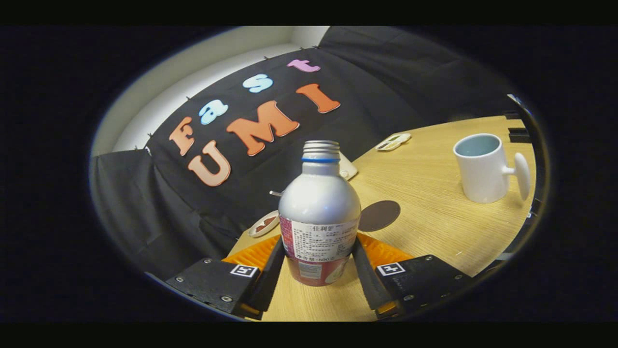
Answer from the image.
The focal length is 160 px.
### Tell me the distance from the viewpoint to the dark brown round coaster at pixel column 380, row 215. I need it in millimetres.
269 mm

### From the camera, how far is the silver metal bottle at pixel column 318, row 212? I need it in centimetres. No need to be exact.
10 cm

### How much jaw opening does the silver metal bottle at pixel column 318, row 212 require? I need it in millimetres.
58 mm

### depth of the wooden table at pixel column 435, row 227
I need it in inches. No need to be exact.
6 in

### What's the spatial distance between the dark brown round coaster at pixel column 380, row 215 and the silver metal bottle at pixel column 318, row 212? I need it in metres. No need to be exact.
0.22 m

